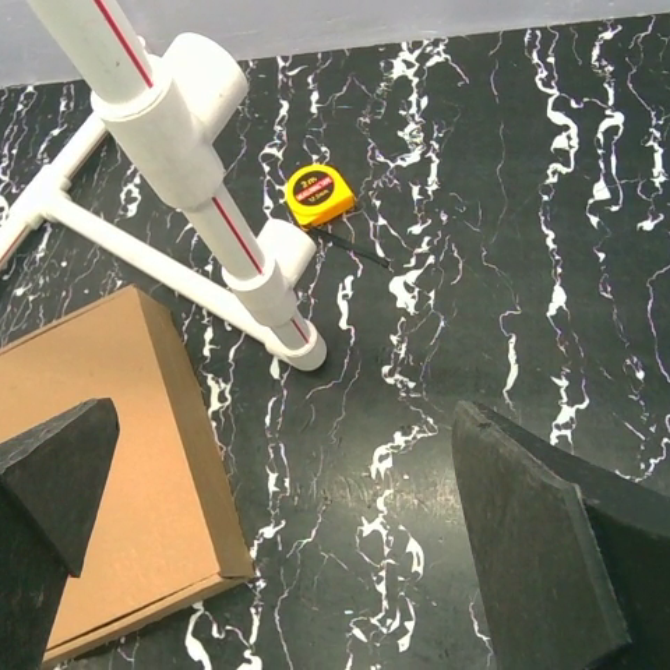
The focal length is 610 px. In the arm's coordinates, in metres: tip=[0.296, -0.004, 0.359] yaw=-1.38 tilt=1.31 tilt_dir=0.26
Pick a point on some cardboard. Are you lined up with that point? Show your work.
Cardboard: at (168, 550)
Spot straight below the gripper: (416, 547)
Gap right in the image ≈ -0.173 m
Gap up in the image ≈ -0.002 m
Image right, in the arm's axes = (cos(yaw), sin(yaw)) = (cos(-1.38), sin(-1.38)) = (0.190, -0.982)
Image up, in the arm's axes = (-sin(yaw), cos(yaw)) = (0.982, 0.190)
Move = gap right · image right + gap up · image up = -0.173 · (0.190, -0.982) + (-0.002) · (0.982, 0.190) = (-0.035, 0.170) m
Goal = tip + move = (0.296, -0.004) + (-0.035, 0.170) = (0.261, 0.166) m
Length of the move = √((-0.035)² + 0.170²) = 0.174 m
Lined up (within 0.02 m)? 0.174 ≥ 0.02, so no
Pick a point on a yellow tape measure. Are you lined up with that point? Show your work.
Yellow tape measure: at (320, 196)
Spot straight below the gripper: (416, 547)
Gap right in the image ≈ -0.061 m
Gap up in the image ≈ 0.312 m
Image right, in the arm's axes = (cos(yaw), sin(yaw)) = (cos(-1.38), sin(-1.38)) = (0.190, -0.982)
Image up, in the arm's axes = (-sin(yaw), cos(yaw)) = (0.982, 0.190)
Move = gap right · image right + gap up · image up = -0.061 · (0.190, -0.982) + 0.312 · (0.982, 0.190) = (0.295, 0.119) m
Goal = tip + move = (0.296, -0.004) + (0.295, 0.119) = (0.591, 0.115) m
Length of the move = √(0.295² + 0.119²) = 0.318 m
Lined up (within 0.02 m)? 0.318 ≥ 0.02, so no
